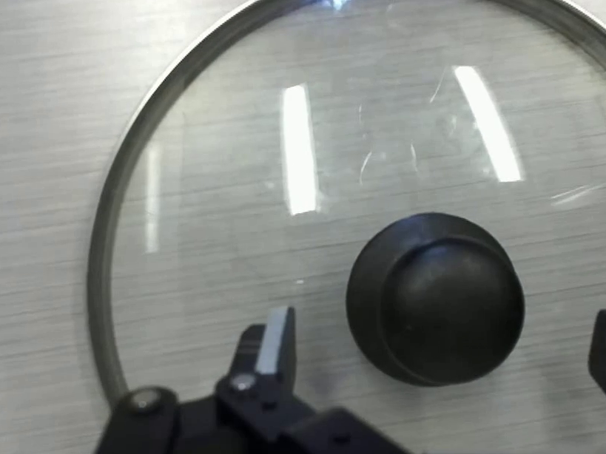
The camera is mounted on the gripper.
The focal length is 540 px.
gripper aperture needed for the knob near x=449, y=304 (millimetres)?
58 millimetres
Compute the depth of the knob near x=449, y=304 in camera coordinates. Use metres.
0.168 metres
